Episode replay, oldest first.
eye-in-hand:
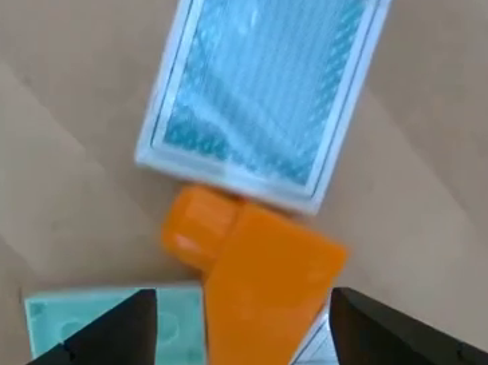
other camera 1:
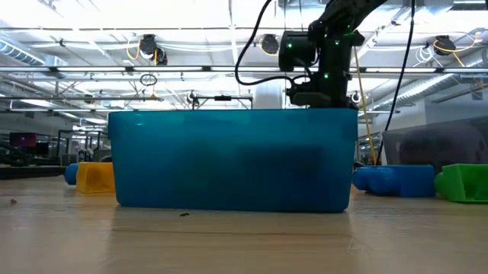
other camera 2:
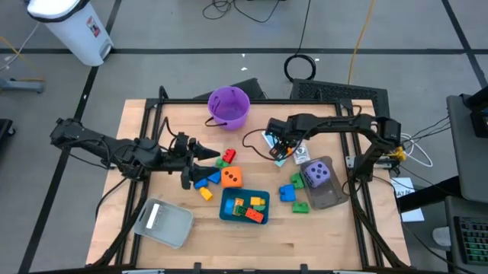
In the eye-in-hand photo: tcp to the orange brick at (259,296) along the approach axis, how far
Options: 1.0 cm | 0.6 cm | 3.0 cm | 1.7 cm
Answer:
3.0 cm
